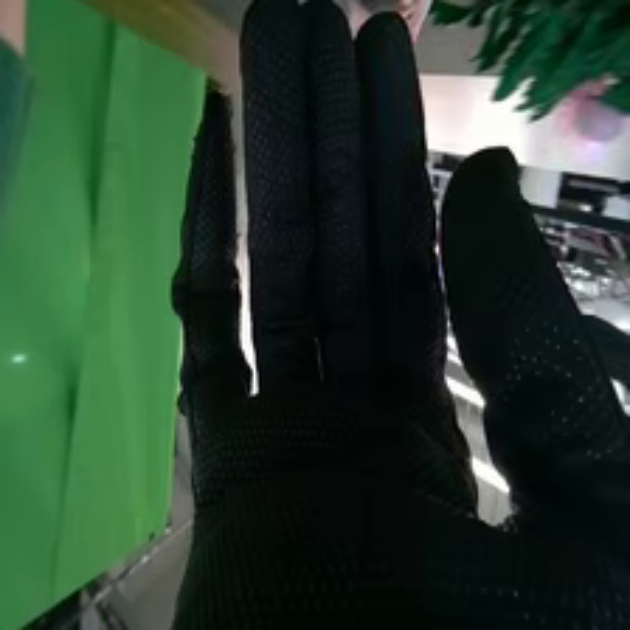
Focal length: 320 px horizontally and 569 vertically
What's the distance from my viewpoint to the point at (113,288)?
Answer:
Roughly 95.8 cm
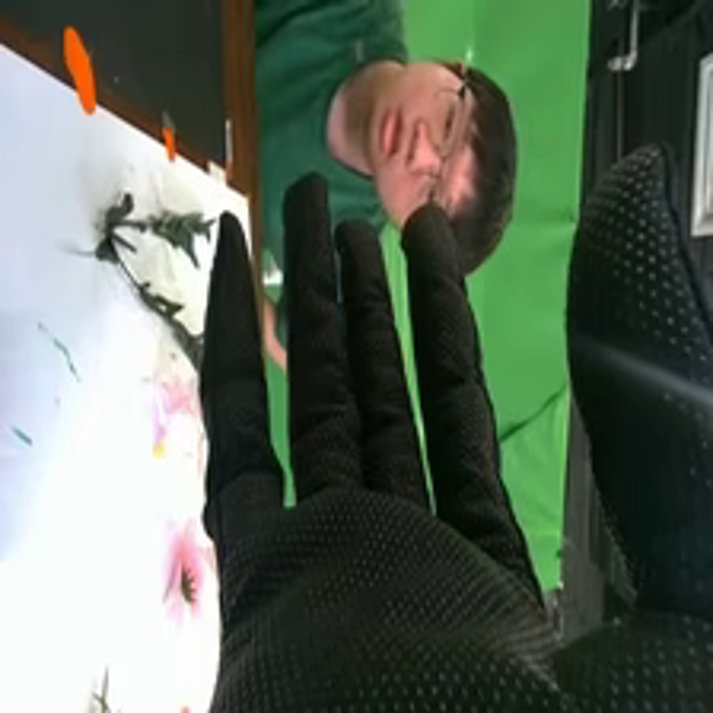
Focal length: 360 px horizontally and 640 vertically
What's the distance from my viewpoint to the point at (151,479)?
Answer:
Roughly 23.3 cm
